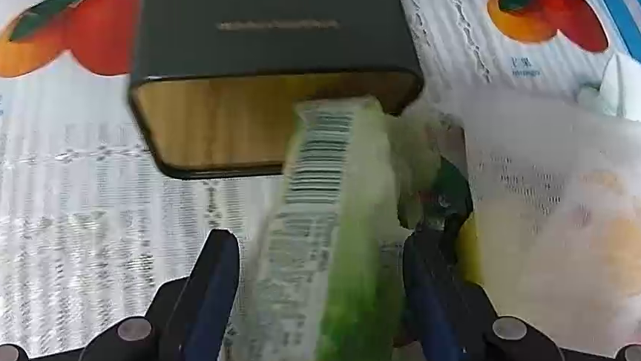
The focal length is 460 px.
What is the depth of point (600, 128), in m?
0.14
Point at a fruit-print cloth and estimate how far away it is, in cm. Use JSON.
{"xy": [21, 215], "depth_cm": 14.0}
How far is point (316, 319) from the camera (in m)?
0.09
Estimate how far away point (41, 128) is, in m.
0.16
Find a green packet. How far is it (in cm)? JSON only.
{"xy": [321, 278], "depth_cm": 9.4}
